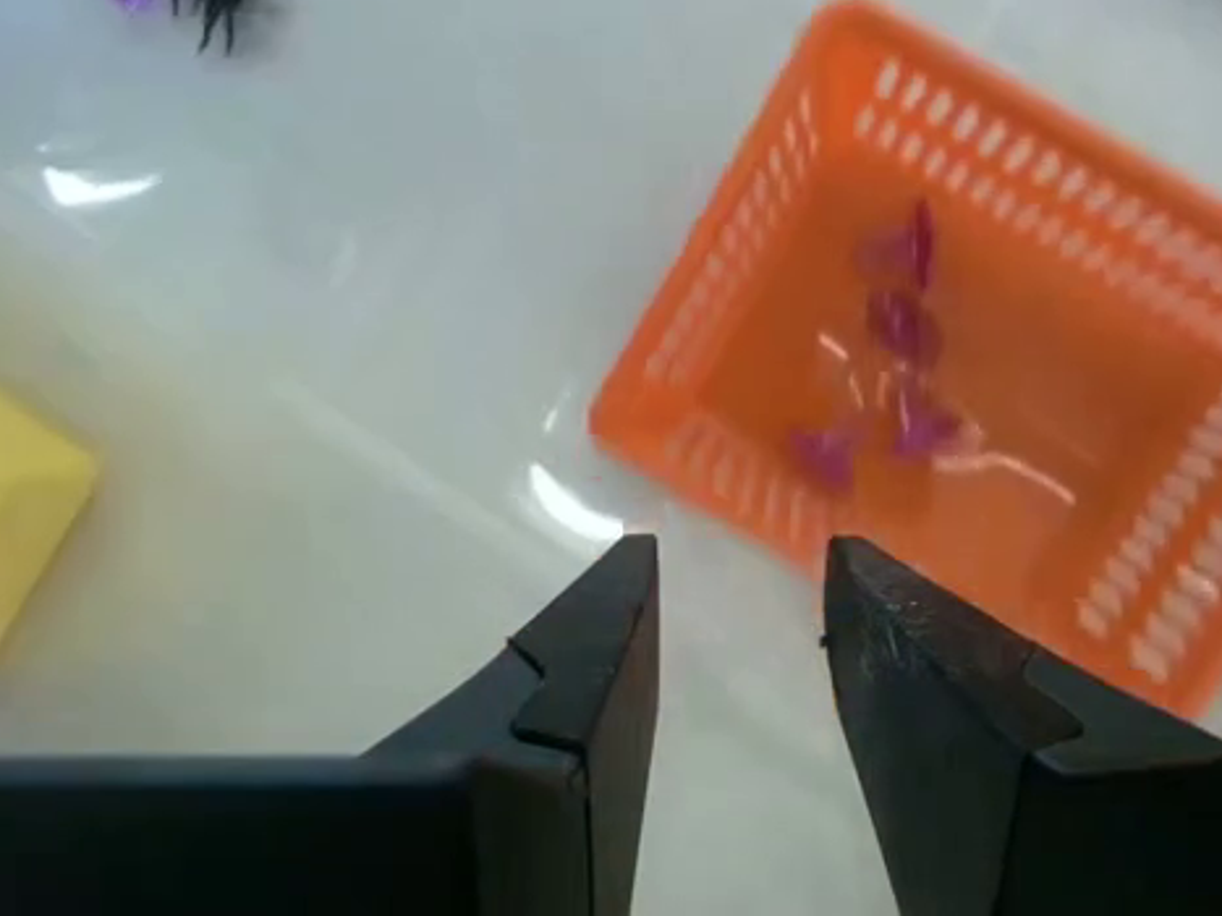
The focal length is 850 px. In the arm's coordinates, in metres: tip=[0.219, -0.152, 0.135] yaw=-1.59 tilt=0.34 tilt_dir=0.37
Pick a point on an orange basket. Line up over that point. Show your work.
Orange basket: at (1210, 563)
Spot straight below the gripper: (778, 495)
Gap right in the picture ≈ 0.103 m
Gap up in the picture ≈ -0.015 m
Picture right, in the arm's axes = (cos(yaw), sin(yaw)) = (cos(-1.59), sin(-1.59)) = (-0.019, -1.000)
Picture up, in the arm's axes = (-sin(yaw), cos(yaw)) = (1.000, -0.019)
Move = gap right × picture right + gap up × picture up = 0.103 × (-0.019, -1.000) + (-0.015) × (1.000, -0.019) = (-0.017, -0.103) m
New position = tip + move = (0.219, -0.152) + (-0.017, -0.103) = (0.202, -0.255) m
Length of the move = √((-0.017)² + (-0.103)²) = 0.104 m
Lined up before moving (within 0.02 m)? 0.104 ≥ 0.02, so no
